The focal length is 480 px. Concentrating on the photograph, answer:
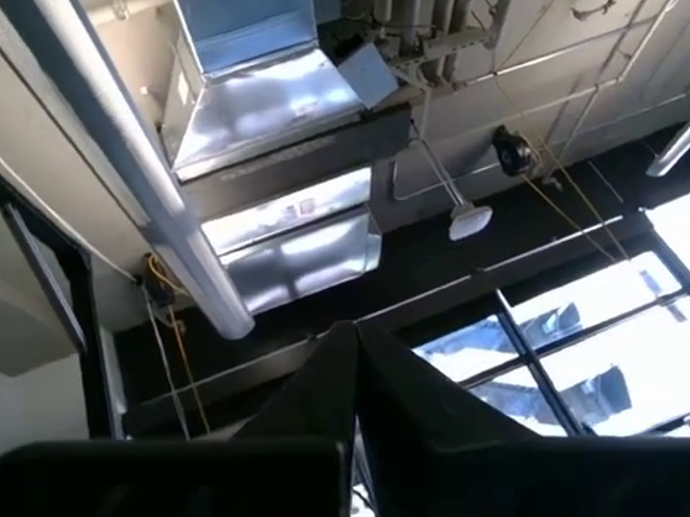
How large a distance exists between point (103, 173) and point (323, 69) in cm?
92.1

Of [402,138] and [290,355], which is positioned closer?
[402,138]

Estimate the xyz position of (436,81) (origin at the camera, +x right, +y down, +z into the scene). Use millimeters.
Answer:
(470, -924, 2500)

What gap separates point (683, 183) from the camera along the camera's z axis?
426.7 centimetres

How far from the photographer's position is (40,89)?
1.111m

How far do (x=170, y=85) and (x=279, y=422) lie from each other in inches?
90.26

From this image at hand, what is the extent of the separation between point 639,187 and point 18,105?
457.3 centimetres

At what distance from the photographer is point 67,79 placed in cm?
109.8

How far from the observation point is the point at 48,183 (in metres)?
2.363

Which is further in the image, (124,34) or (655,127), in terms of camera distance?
(655,127)

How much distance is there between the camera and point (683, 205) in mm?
4280

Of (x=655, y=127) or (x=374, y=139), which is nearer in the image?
(x=374, y=139)

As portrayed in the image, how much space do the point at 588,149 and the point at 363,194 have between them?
2.387 m

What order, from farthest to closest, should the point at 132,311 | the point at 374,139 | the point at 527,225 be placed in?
1. the point at 527,225
2. the point at 132,311
3. the point at 374,139

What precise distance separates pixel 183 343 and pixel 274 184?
178.4 centimetres

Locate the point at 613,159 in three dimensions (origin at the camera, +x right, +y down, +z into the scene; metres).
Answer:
(2.366, -0.873, 4.349)

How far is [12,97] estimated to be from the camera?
76.13 inches

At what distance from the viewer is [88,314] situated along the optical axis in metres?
0.909

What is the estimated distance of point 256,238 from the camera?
2803 mm

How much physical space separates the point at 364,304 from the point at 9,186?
3153mm

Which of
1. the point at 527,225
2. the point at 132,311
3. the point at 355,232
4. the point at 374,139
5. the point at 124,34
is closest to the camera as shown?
the point at 124,34

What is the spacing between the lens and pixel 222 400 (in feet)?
11.442

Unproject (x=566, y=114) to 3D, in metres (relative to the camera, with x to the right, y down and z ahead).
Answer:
(1.608, -1.051, 3.564)
